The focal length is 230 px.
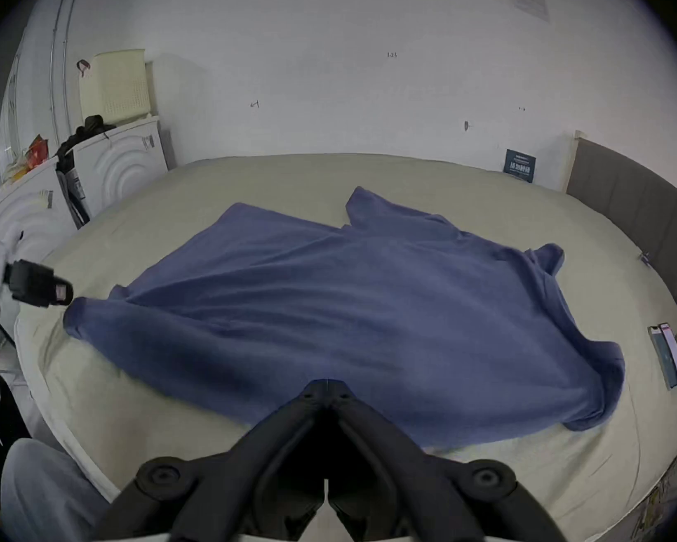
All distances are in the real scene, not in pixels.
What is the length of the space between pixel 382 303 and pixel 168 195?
757mm

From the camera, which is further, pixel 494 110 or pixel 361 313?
pixel 494 110

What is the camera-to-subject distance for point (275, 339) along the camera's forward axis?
192 millimetres

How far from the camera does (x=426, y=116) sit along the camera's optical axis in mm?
830

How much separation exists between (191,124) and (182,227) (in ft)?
3.60

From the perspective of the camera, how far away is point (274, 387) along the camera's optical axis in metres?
0.16

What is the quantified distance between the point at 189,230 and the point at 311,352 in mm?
355

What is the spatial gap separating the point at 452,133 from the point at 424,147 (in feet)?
0.49

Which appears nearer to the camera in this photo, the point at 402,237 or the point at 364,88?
the point at 402,237

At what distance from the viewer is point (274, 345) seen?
0.19 meters

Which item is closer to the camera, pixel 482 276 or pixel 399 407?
pixel 399 407

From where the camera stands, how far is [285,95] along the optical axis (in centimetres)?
87.3

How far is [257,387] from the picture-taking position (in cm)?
15.9

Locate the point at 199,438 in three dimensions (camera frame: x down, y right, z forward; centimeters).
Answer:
(12.7, -10.5, 12.7)

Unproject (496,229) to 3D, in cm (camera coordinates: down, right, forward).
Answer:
(-8.0, 29.4, 37.0)

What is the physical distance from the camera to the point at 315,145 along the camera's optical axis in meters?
1.00

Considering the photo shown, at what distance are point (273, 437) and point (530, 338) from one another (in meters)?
0.26

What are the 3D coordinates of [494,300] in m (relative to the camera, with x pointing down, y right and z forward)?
(0.033, 0.183, 0.235)

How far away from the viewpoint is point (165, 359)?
163 mm

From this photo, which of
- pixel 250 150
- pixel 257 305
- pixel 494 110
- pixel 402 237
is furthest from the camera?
pixel 250 150

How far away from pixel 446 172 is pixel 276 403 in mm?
819

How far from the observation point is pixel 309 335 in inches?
7.72

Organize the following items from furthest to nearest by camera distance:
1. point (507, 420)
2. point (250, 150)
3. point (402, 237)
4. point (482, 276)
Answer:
point (250, 150) > point (402, 237) > point (482, 276) > point (507, 420)
